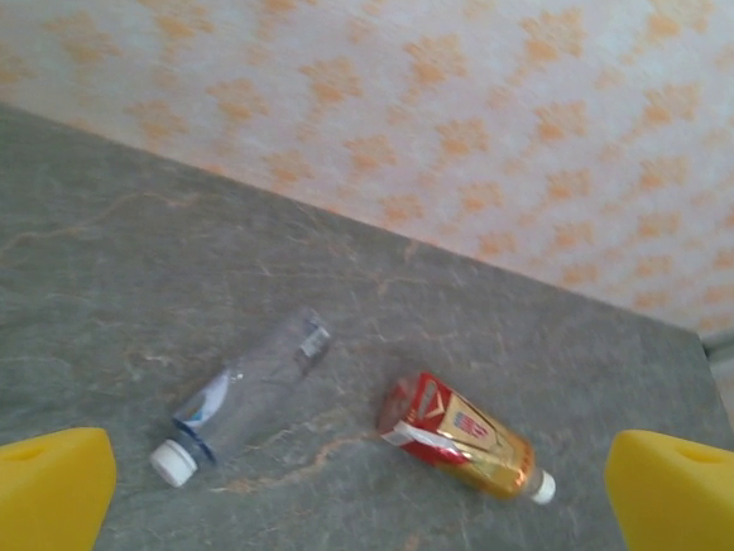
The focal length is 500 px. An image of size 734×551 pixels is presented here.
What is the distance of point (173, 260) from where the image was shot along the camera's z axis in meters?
0.472

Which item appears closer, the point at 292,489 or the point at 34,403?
the point at 34,403

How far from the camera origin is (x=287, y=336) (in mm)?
432

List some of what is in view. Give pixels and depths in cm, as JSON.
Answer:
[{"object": "red-and-gold labelled bottle", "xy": [460, 435], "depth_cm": 45.6}]

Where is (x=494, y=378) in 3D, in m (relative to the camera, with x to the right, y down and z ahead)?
(0.149, 0.121, 0.588)

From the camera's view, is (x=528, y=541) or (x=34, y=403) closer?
(x=34, y=403)

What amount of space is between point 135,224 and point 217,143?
120mm

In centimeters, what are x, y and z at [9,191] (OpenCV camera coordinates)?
(-32.1, -7.5, 43.2)

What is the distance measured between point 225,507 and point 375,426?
0.158 meters

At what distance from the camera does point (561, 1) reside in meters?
0.385

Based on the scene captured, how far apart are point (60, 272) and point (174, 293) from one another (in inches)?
3.81

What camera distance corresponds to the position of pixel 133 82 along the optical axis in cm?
45.8

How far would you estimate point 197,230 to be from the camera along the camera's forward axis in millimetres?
500

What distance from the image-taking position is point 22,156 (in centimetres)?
45.2

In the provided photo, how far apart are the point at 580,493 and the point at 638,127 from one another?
399 mm

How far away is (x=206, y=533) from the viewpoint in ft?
1.251

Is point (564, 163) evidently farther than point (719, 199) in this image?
No

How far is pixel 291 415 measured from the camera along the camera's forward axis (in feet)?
1.496
